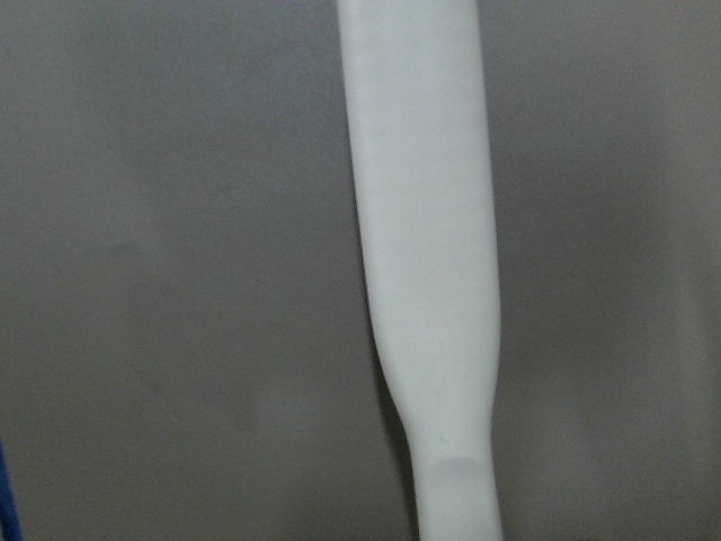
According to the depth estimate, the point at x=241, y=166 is 20.7 centimetres from the camera.
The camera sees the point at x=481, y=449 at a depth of 20.9 centimetres.
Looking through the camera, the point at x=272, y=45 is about 20.3 centimetres away.
